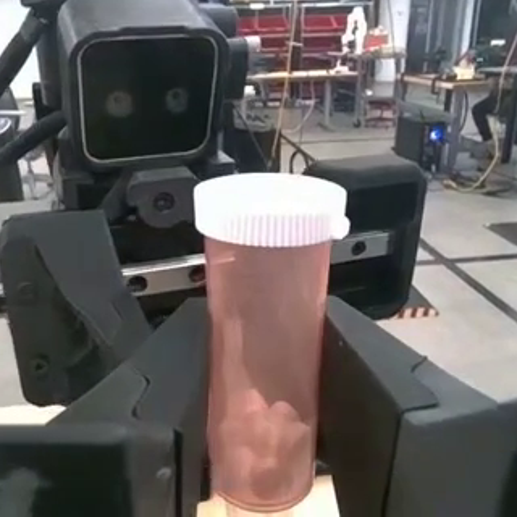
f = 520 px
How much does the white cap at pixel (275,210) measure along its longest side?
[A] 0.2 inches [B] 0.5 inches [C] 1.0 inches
C
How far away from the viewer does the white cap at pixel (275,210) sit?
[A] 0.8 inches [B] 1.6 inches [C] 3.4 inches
C
